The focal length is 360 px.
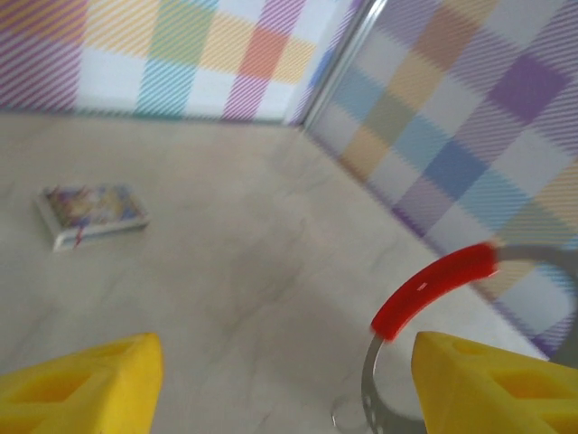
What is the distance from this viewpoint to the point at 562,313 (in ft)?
1.986

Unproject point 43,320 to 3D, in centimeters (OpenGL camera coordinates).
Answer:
(-17.8, -7.6, -26.1)

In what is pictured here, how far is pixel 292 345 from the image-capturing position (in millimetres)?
350

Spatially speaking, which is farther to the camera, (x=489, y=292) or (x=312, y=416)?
(x=489, y=292)

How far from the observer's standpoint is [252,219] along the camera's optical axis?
47.2 cm

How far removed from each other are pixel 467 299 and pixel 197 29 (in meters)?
0.605

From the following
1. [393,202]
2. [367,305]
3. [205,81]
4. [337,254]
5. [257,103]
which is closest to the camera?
[367,305]

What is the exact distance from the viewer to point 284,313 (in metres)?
0.377

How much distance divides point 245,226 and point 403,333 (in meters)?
0.240

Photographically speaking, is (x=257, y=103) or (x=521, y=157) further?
(x=257, y=103)

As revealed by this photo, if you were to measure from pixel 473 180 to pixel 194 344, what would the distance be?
1.952 ft

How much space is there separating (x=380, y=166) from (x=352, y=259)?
0.341m

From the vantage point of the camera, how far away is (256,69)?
661mm

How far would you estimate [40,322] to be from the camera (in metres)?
0.259

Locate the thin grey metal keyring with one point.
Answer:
[335, 416]

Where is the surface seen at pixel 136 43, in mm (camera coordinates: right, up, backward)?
(-203, 240, -484)

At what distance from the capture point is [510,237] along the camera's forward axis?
640 mm

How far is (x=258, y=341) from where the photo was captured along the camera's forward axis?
336 millimetres
